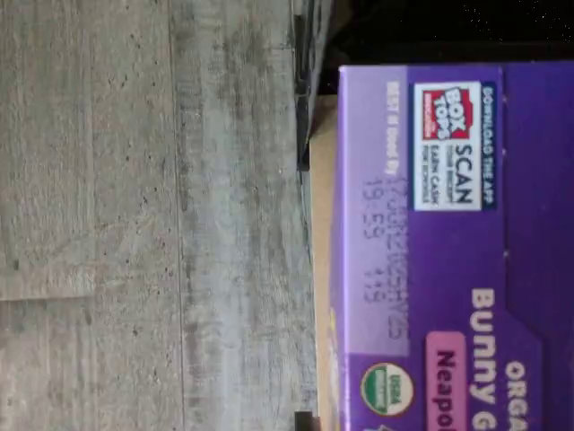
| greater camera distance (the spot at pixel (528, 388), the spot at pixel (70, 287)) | The spot at pixel (70, 287) |
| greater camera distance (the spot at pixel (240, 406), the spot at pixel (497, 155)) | The spot at pixel (240, 406) |
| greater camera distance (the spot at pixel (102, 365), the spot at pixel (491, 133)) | The spot at pixel (102, 365) |
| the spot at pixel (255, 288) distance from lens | 37.4 centimetres |
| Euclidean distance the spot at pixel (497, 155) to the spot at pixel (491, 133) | 0.4 centimetres |
